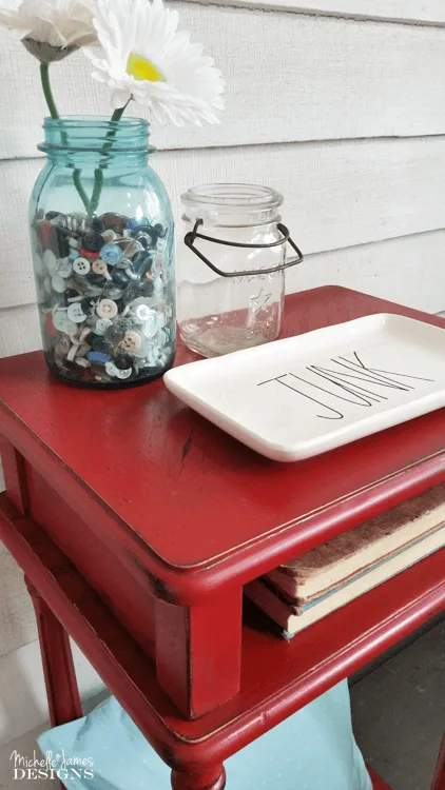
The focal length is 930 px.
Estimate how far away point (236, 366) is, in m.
0.824
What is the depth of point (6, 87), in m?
0.843
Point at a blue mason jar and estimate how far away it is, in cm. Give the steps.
Location: (103, 254)
Endpoints: (93, 119), (112, 387)
Span in pixels = sqrt((112 - 93)^2 + (387 - 119)^2) = 269 px
Real span: about 22.0 cm
Depth = focal length * real span / span in pixels = 930 * 22.0 / 269 = 76.1 cm
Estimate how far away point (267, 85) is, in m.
1.001
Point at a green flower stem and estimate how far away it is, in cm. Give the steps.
Location: (64, 139)
Endpoints: (40, 63), (86, 209)
Span in pixels = sqrt((86 - 40)^2 + (209 - 63)^2) = 153 px
Real span: about 12.2 cm
Depth = focal length * real span / span in pixels = 930 * 12.2 / 153 = 74.2 cm
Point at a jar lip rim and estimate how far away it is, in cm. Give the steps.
Location: (94, 121)
Endpoints: (43, 120), (149, 124)
Span in pixels = sqrt((149 - 43)^2 + (124 - 120)^2) = 106 px
Real span: about 8.3 cm
Depth = focal length * real span / span in pixels = 930 * 8.3 / 106 = 72.8 cm
